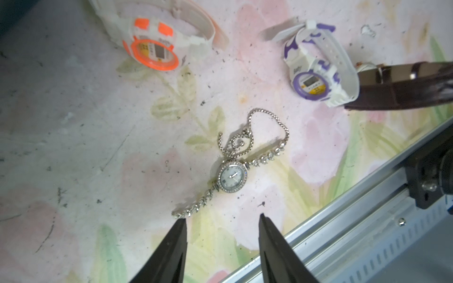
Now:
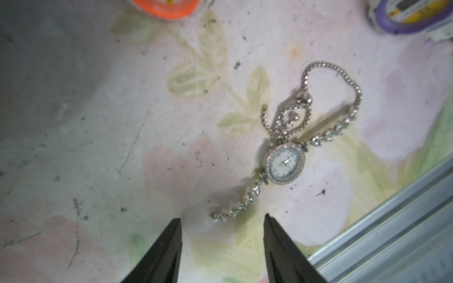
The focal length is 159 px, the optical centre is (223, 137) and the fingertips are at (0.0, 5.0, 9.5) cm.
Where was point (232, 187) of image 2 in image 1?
[191, 192]
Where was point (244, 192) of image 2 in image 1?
[200, 197]
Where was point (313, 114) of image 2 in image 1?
[255, 143]
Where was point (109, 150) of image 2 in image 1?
[98, 151]
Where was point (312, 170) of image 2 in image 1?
[255, 185]
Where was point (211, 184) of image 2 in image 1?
[175, 187]
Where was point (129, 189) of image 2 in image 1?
[107, 184]
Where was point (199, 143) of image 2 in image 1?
[169, 154]
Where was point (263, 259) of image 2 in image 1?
[213, 259]
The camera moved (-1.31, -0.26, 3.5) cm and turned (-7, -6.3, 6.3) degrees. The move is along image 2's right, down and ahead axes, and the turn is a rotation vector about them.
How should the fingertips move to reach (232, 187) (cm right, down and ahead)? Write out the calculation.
Same point in image 1: (191, 192)
Lens distortion: small
With the camera's turn undone = (191, 192) rotated by (7, 6.3, -6.3) degrees = (214, 173)
Parallax in x = 214 − 232 = -18 px
Pixels from centre = 214 − 223 = -9 px
Depth = (focal length × move right − pixels from centre × move ahead) ÷ parallax = (159 × (-1.31) − (-9) × 3.5) ÷ (-18) = (-208.29 − (-31.5)) ÷ (-18) = -176.79 ÷ (-18) = 9.8 cm
Right of the camera ≈ 0.6 cm
Down from the camera ≈ 2.9 cm
Offset = (right, down, depth) − fingertips = (0.6, 2.9, 9.8) − (0.0, 5.0, 9.5) = (0.6, -2.1, 0.3) cm
Between the fingers? no
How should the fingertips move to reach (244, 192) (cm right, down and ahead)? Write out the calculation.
Same point in image 1: (200, 197)
Lens distortion: small
With the camera's turn undone = (200, 197) rotated by (7, 6.3, -6.3) degrees = (224, 176)
Parallax in x = 224 − 244 = -20 px
Pixels from centre = 224 − 223 = 1 px
Depth = (focal length × move right − pixels from centre × move ahead) ÷ parallax = (159 × (-1.31) − 1 × 3.5) ÷ (-20) = (-208.29 − 3.5) ÷ (-20) = -211.79 ÷ (-20) = 10.6 cm
Right of the camera ≈ 1.4 cm
Down from the camera ≈ 3.4 cm
Offset = (right, down, depth) − fingertips = (1.4, 3.4, 10.6) − (0.0, 5.0, 9.5) = (1.4, -1.6, 1.1) cm
Between the fingers? no
